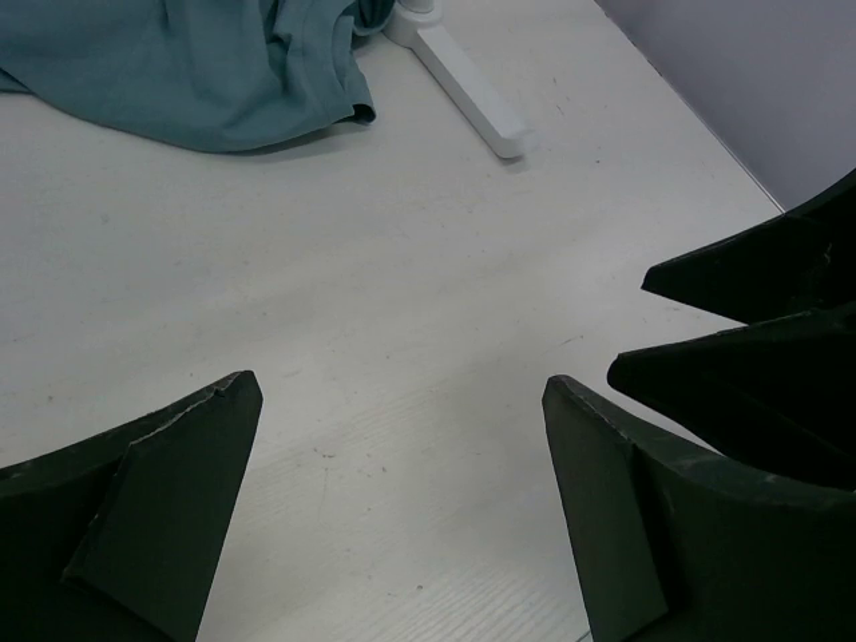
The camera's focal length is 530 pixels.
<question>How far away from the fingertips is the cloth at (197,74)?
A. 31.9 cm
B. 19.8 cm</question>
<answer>A</answer>
